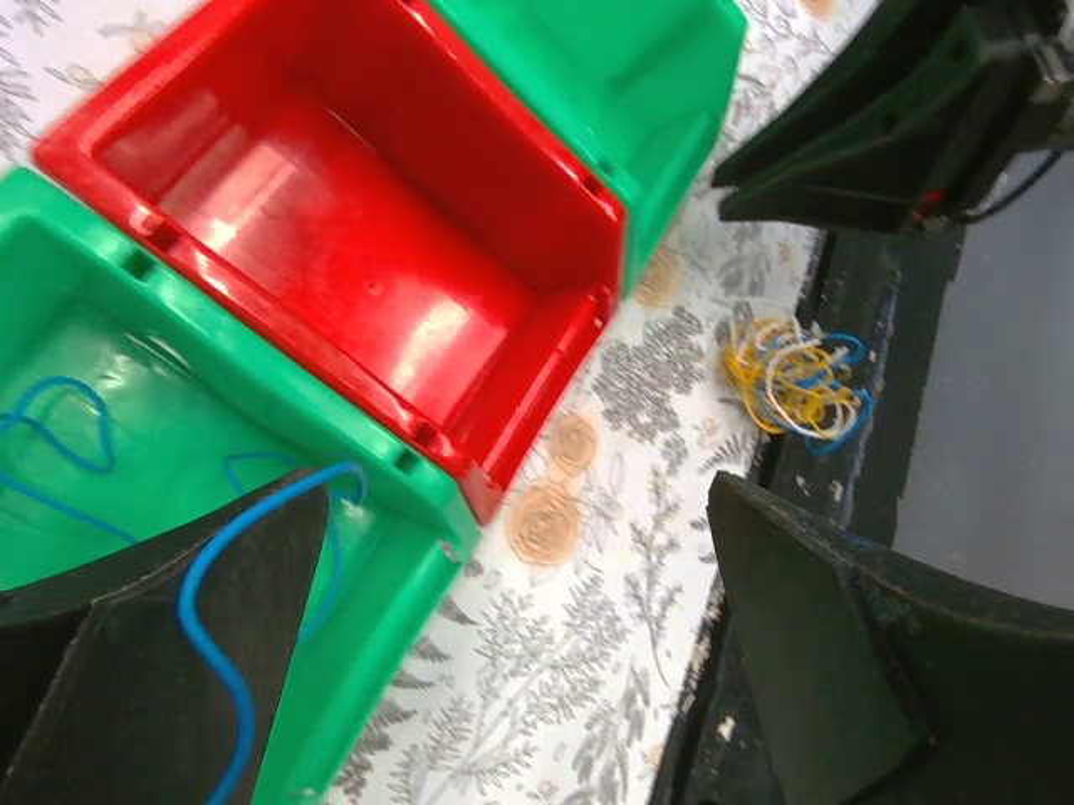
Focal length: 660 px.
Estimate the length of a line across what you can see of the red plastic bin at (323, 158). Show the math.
True size ≈ 17.5 cm
Edge pixels: (170, 35), (579, 363)
Size in the image = √((579 - 170)² + (363 - 35)²) = 524 px
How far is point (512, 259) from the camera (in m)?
0.295
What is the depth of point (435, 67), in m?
0.223
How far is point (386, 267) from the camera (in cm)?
28.0
